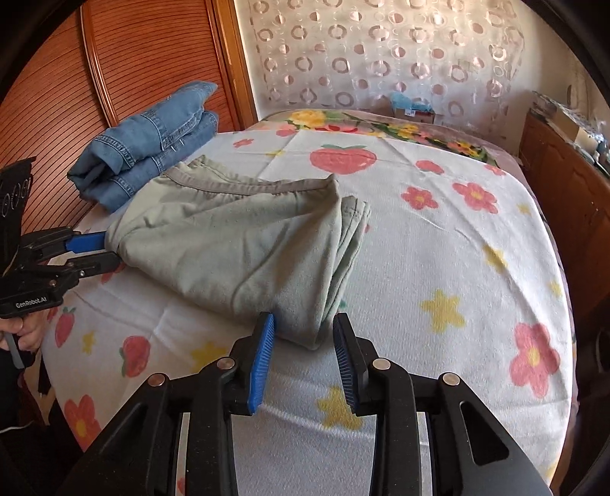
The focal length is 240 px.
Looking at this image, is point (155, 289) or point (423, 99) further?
point (423, 99)

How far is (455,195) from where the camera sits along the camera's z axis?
0.685 ft

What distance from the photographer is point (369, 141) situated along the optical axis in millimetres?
302

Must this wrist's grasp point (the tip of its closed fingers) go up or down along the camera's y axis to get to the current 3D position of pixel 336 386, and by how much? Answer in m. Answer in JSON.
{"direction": "down", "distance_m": 0.030}

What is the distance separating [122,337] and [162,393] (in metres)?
0.14

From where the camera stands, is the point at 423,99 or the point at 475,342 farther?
the point at 423,99

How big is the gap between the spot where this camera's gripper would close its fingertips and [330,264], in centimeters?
4.2

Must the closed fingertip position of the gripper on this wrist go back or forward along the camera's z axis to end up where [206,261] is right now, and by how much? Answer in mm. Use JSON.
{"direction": "forward", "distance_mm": 34}

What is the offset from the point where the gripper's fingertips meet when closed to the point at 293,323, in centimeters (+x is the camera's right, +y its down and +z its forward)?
(-0.5, -0.5, -0.2)

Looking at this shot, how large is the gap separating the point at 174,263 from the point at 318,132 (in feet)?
1.00

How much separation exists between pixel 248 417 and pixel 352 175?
0.24 metres

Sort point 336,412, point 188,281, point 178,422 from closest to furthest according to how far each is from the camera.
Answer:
point 178,422 < point 336,412 < point 188,281

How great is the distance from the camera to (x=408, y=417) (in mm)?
52

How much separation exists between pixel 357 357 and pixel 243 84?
2.29 m

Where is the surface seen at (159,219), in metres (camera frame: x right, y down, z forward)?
(-0.128, -0.041, 0.189)

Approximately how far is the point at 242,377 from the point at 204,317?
0.09m

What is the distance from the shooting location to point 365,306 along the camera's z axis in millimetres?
145

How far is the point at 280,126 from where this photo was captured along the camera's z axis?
103.9cm

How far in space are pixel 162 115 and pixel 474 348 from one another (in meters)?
0.43

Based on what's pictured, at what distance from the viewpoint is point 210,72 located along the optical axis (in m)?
0.84

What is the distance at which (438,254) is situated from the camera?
6.43 inches

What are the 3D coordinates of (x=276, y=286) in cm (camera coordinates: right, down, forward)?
(-1.4, 1.3, 14.0)

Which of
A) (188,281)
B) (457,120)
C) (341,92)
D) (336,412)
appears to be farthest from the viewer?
(341,92)

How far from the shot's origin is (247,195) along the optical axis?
0.666 feet

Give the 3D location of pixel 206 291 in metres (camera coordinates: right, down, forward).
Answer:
(-0.063, 0.018, 0.151)

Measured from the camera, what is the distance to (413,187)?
0.22m

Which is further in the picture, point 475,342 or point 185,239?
point 185,239
